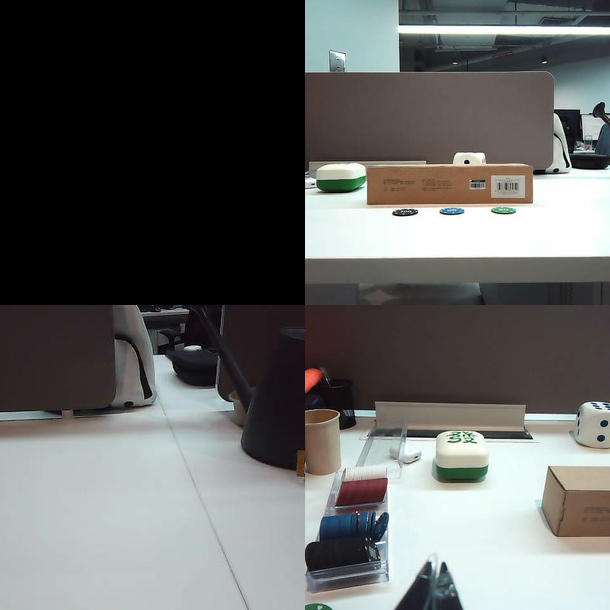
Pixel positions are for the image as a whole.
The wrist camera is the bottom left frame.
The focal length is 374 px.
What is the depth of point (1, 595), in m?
0.329
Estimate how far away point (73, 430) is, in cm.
70.2
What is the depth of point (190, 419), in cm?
73.6
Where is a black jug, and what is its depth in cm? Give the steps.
Position in the image: (298, 397)
Endpoints: (241, 446), (281, 329)
Size in the image = √((281 - 241)² + (446 - 329)²) = 124 px
Real size ≈ 17.3 cm
Distance = focal length × real size / size in the image = 374 × 17.3 / 124 = 52.2 cm
